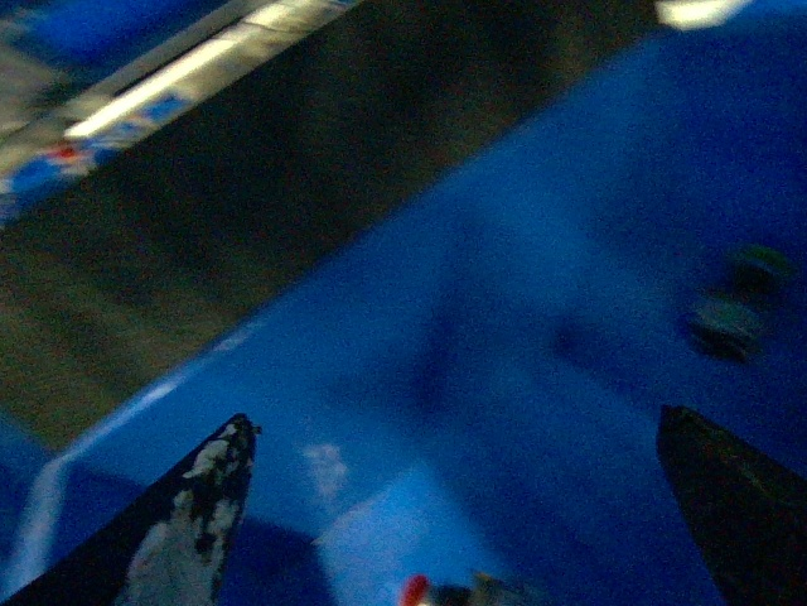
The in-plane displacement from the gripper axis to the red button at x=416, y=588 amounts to 0.5 cm left and 19.2 cm down.
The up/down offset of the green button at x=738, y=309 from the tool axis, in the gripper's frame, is 8.4 cm down.
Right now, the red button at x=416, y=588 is 20.9 cm from the gripper tips.
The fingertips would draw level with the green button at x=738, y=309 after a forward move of 19.0 cm.
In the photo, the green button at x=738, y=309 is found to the right of the gripper.
